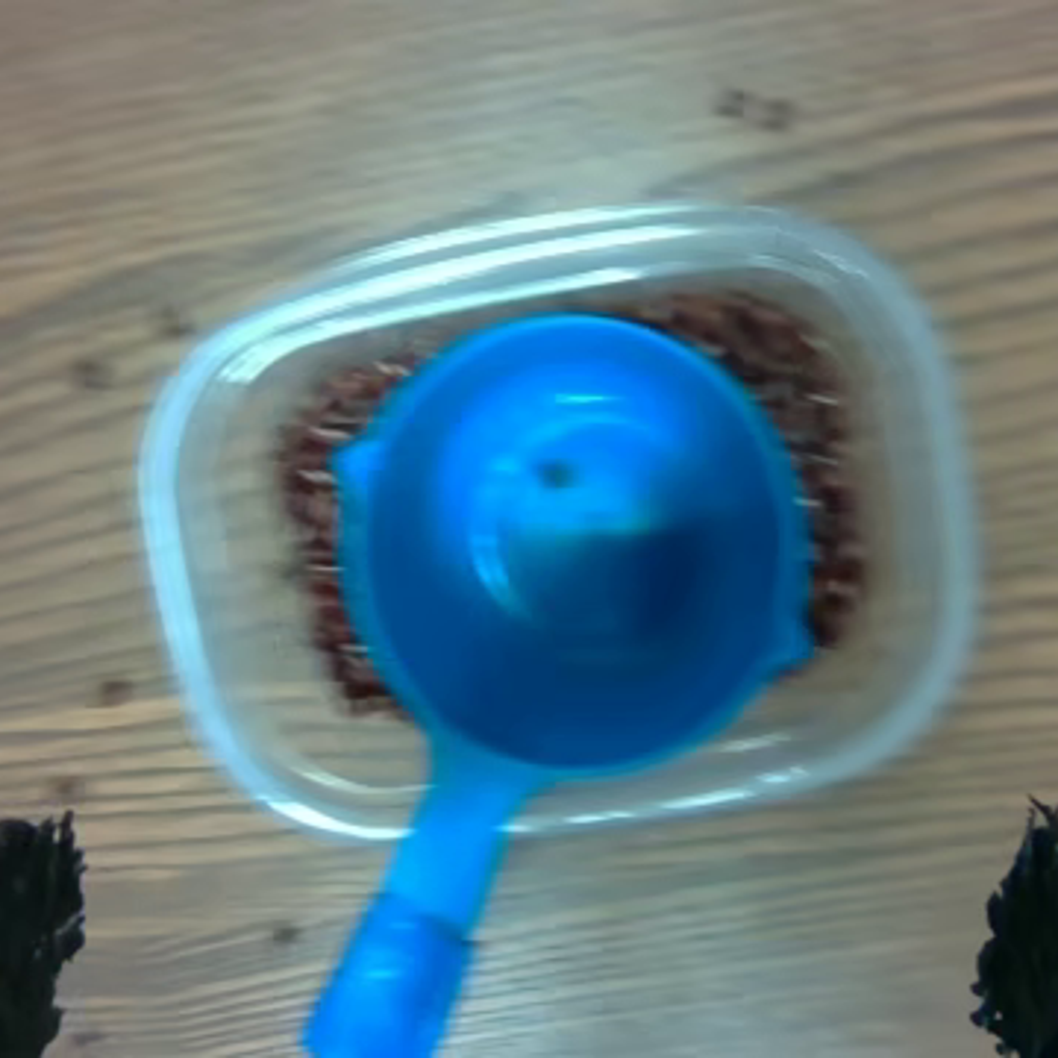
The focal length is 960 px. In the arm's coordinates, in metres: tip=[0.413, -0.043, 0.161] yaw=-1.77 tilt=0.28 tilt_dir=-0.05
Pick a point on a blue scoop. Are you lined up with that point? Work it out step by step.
Blue scoop: at (577, 530)
Going straight down, the gripper lands at: (575, 586)
Gap right in the image ≈ 0.000 m
Gap up in the image ≈ 0.013 m
Image right, in the arm's axes = (cos(yaw), sin(yaw)) = (cos(-1.77), sin(-1.77)) = (-0.198, -0.980)
Image up, in the arm's axes = (-sin(yaw), cos(yaw)) = (0.980, -0.198)
Move = gap right × image right + gap up × image up = 0.000 × (-0.198, -0.980) + 0.013 × (0.980, -0.198) = (0.013, -0.003) m
Goal = tip + move = (0.413, -0.043) + (0.013, -0.003) = (0.426, -0.046) m
Distance to move = √(0.013² + (-0.003)²) = 0.013 m
Lined up (within 0.02 m)? 0.013 < 0.02, so yes
